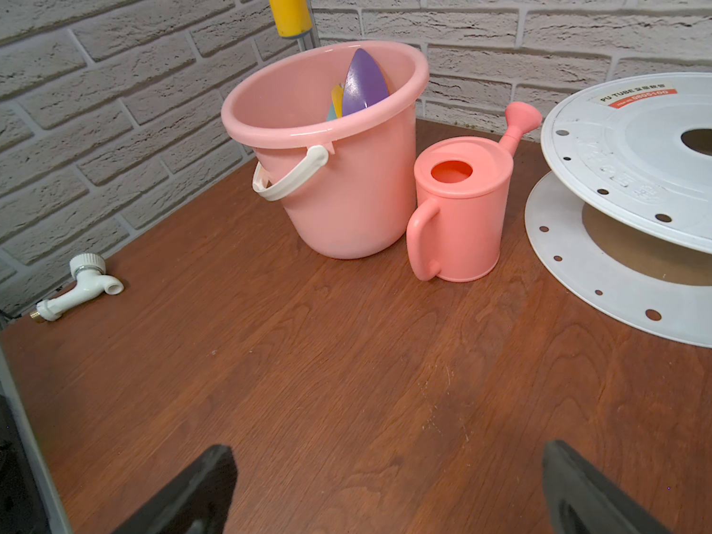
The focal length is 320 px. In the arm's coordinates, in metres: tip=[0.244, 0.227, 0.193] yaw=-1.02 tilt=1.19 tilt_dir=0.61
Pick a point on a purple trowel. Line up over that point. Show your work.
Purple trowel: pixel (365, 81)
Spot straight below the gripper: (433, 532)
Offset right in the image ≈ -0.033 m
Offset up in the image ≈ 0.362 m
Image right, in the arm's axes = (cos(yaw), sin(yaw)) = (cos(-1.02), sin(-1.02)) = (0.523, -0.852)
Image up, in the arm's axes = (-sin(yaw), cos(yaw)) = (0.852, 0.523)
Move = offset right · image right + offset up · image up = -0.033 · (0.523, -0.852) + 0.362 · (0.852, 0.523) = (0.291, 0.217) m
New position = tip + move = (0.244, 0.227) + (0.291, 0.217) = (0.535, 0.444) m
Length of the move = √(0.291² + 0.217²) = 0.363 m
Lined up already (within 0.02 m)? 0.363 ≥ 0.02, so no
